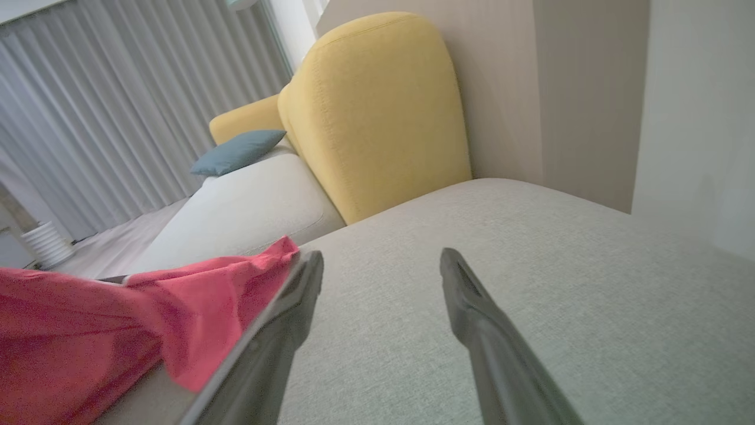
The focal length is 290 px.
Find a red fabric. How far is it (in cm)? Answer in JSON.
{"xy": [90, 331], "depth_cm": 24.4}
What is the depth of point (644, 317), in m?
0.208
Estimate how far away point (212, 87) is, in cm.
311.4
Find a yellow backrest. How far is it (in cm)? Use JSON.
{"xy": [370, 102], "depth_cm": 53.3}
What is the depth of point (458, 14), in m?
0.535
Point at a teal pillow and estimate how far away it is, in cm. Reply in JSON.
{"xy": [237, 154], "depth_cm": 157.6}
